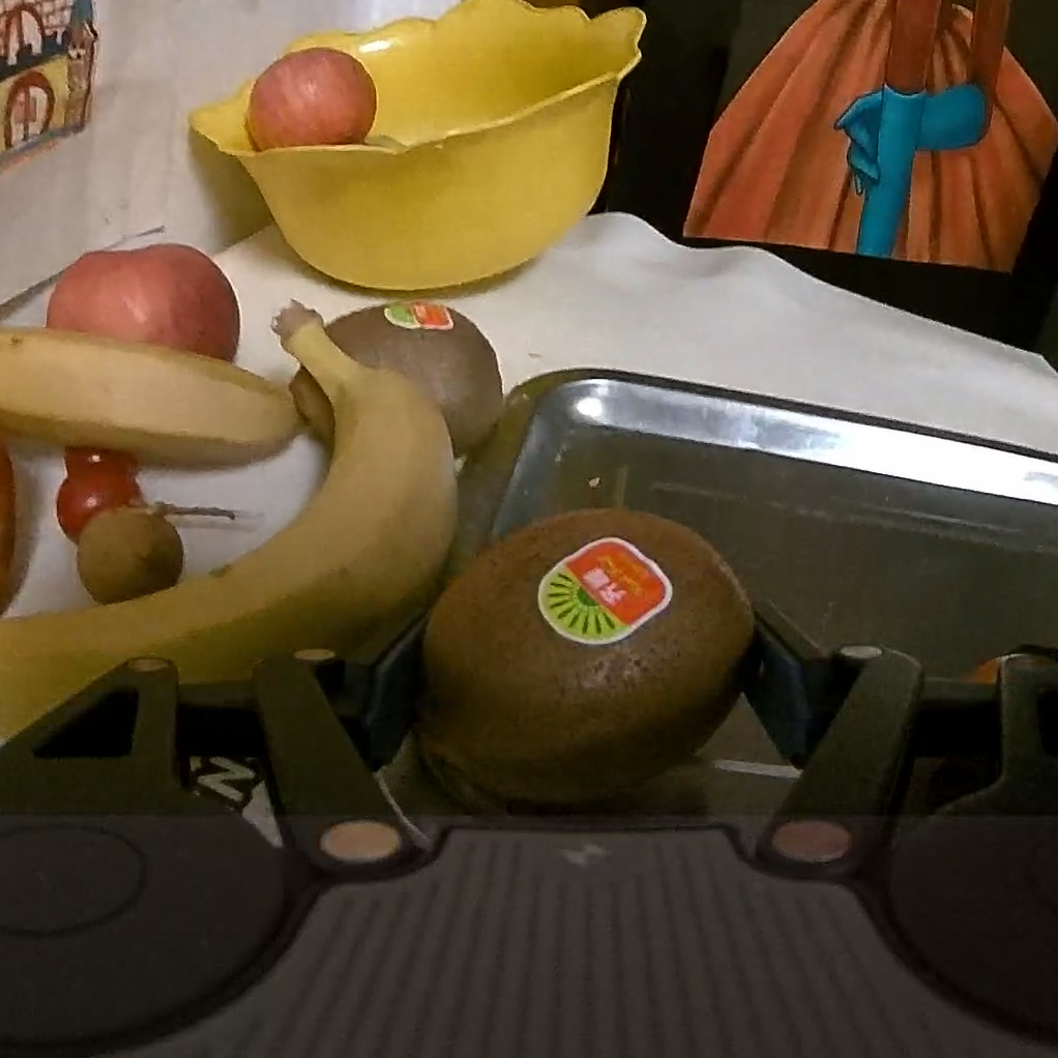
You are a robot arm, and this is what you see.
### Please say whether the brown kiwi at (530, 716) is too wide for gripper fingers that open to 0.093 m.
No.

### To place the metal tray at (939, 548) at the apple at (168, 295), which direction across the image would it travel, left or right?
Left.

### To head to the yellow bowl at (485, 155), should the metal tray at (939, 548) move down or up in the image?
Up.

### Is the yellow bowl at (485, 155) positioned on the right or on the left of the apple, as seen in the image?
Right.

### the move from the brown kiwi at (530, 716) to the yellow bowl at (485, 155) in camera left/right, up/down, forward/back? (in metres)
Left: 0.030 m, then up: 0.152 m, then forward: 0.165 m.

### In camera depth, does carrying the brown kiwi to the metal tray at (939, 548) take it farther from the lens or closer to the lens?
Farther.

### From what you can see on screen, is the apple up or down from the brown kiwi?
Up.

